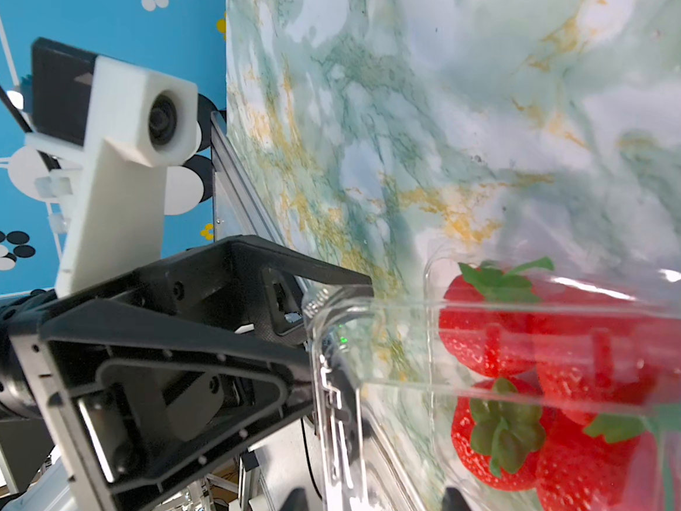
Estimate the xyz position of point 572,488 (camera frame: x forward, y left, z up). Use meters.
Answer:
(0.101, -0.064, -0.060)

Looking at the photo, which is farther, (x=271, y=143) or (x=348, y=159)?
(x=271, y=143)

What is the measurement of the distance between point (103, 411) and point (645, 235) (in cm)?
16.8

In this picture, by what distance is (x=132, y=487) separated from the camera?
0.12m

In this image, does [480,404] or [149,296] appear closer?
[480,404]

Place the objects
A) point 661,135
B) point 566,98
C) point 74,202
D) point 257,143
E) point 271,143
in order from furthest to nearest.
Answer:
point 257,143 > point 271,143 > point 74,202 > point 566,98 > point 661,135

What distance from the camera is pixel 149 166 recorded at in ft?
0.49

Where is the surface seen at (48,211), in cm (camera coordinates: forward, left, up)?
(50.1, 35.2, 4.8)

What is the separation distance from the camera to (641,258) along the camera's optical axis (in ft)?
0.36

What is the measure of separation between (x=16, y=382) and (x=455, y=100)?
0.684 ft

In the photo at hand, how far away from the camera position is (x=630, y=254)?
113 mm

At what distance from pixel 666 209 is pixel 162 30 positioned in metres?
0.47

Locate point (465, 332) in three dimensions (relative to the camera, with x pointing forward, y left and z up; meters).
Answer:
(0.133, -0.044, -0.025)

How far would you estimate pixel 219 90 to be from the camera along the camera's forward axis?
495 mm

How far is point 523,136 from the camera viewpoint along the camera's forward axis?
0.455 ft

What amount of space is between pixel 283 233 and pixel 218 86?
0.768 feet

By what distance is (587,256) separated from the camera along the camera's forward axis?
0.409ft

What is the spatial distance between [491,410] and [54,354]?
133 millimetres

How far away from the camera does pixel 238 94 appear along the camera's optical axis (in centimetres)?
40.3

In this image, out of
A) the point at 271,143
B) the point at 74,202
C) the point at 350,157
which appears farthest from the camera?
the point at 271,143

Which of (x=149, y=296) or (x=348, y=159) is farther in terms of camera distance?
(x=348, y=159)

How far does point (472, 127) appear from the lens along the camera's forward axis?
6.18 inches

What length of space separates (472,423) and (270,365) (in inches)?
2.85
